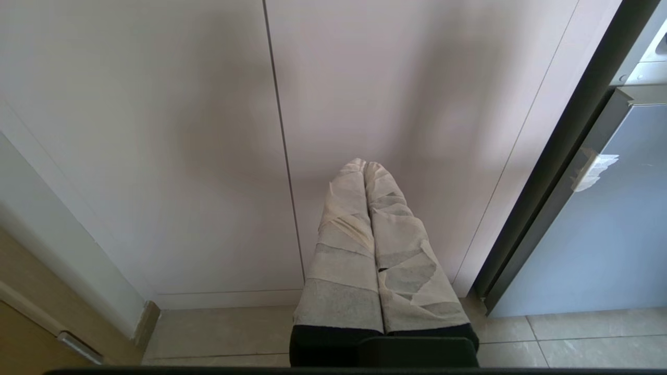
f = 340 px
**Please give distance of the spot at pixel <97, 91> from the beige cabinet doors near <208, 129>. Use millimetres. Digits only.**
172

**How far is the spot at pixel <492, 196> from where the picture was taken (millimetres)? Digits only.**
785

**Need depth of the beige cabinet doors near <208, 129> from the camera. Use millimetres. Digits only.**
618

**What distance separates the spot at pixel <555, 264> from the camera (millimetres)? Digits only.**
847

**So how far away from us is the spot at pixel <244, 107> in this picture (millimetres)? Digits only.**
592

